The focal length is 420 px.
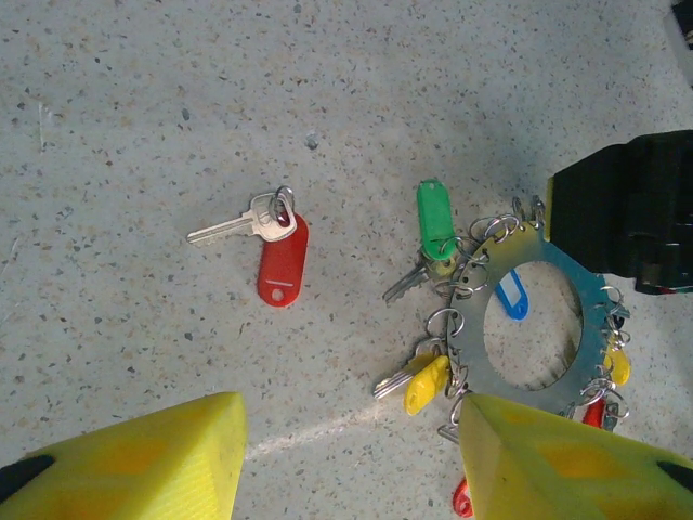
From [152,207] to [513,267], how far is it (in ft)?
0.708

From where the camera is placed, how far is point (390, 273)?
24.4cm

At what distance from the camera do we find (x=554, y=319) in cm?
29.8

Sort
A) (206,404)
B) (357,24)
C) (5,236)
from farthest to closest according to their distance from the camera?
1. (357,24)
2. (5,236)
3. (206,404)

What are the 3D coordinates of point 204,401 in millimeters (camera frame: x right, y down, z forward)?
(-29, 29, 85)

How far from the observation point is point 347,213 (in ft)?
0.764

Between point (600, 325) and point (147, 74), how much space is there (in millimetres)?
324

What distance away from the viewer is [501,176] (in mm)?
280

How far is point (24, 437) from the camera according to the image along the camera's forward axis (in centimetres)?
17.2

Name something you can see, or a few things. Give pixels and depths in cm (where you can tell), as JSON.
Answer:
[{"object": "dark grey jagged metal keyring", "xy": [468, 328]}, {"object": "loose red-tagged silver key", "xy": [283, 259], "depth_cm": 21.5}, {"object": "speckled desk", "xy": [131, 98], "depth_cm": 19.0}]

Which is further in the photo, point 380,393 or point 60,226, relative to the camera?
point 380,393

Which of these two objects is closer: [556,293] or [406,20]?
[406,20]

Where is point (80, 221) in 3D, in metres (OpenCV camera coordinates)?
(-0.115, -0.016, 0.181)

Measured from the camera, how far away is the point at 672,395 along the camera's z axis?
0.355 m

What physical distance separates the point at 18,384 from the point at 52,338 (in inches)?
0.83

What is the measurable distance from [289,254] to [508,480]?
16.4cm

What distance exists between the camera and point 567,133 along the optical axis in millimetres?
307

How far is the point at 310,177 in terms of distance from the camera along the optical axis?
0.225m
